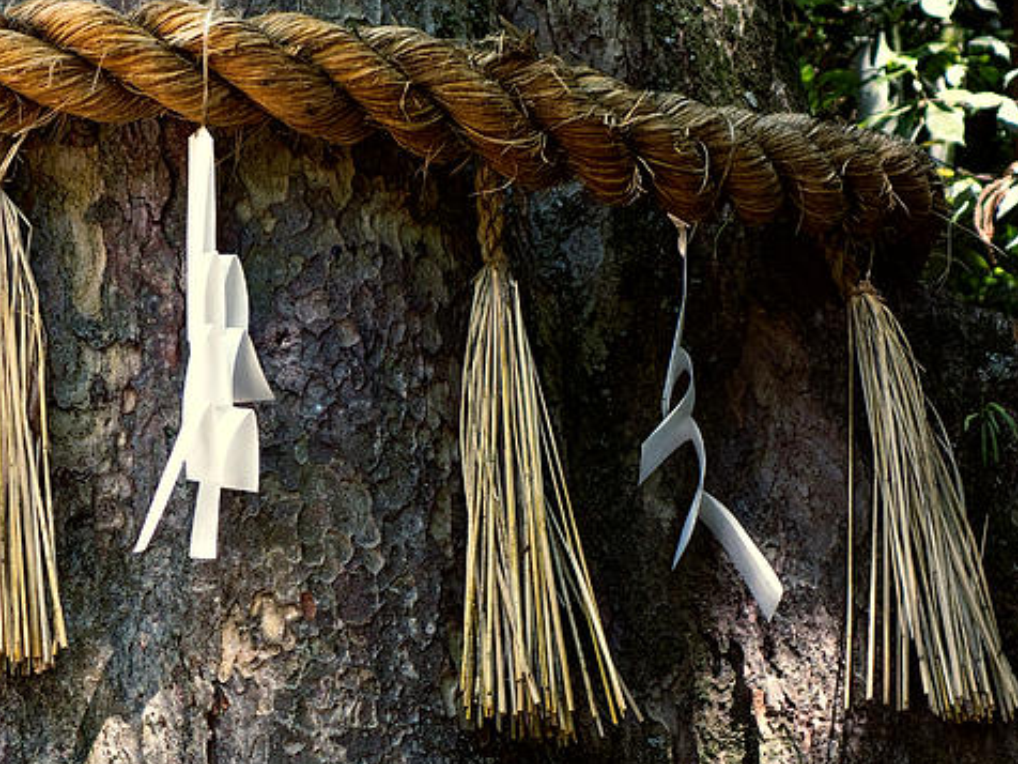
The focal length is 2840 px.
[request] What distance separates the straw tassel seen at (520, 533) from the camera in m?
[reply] about 2.58 meters
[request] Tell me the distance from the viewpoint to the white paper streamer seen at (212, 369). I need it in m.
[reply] about 2.43 meters
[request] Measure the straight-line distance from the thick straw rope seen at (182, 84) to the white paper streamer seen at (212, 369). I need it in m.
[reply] about 0.25 meters
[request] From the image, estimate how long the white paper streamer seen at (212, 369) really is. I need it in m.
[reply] about 0.37 meters
